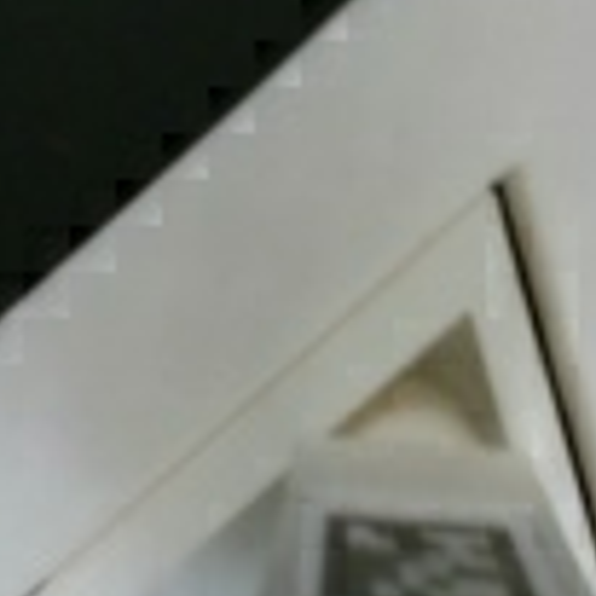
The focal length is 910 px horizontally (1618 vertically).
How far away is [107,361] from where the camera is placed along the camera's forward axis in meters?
0.121

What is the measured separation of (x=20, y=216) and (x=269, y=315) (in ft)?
0.173

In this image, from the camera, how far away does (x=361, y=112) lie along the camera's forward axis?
4.60 inches

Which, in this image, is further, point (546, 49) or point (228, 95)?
point (228, 95)

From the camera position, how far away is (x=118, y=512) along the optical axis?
0.123m

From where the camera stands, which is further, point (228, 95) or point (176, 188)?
point (228, 95)

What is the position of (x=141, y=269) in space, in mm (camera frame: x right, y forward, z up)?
(-20, 120, 2)

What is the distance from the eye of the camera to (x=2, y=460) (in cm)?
12.3

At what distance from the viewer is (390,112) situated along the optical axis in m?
0.116

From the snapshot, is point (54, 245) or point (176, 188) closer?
point (176, 188)

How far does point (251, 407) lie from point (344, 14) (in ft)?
0.103

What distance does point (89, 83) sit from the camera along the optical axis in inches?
5.88

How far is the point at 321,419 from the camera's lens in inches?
4.72

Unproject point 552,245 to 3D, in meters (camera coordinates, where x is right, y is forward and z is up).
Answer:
(0.033, 0.116, 0.004)

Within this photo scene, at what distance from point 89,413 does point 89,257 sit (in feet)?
0.038

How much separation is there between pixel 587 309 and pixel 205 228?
50 mm

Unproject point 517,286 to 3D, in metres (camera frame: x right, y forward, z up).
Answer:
(0.028, 0.117, 0.001)

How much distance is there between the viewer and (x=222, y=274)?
0.392 feet

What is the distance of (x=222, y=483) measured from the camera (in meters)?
0.122
